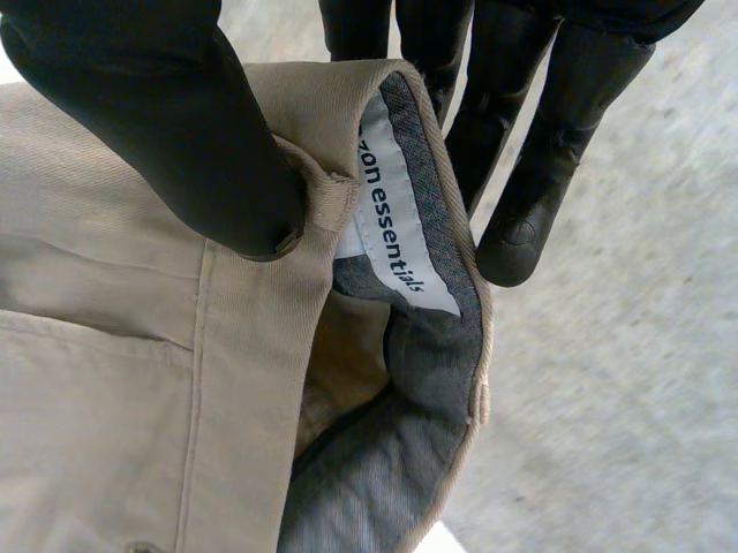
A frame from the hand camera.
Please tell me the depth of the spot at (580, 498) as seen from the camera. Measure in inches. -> around 22 in
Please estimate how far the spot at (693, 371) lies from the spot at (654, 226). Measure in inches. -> around 7 in
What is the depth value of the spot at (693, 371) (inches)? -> around 21 in
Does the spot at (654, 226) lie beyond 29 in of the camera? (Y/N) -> N
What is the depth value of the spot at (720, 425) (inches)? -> around 20 in
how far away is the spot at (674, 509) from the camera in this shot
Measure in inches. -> around 21 in
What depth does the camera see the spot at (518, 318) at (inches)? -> around 24 in
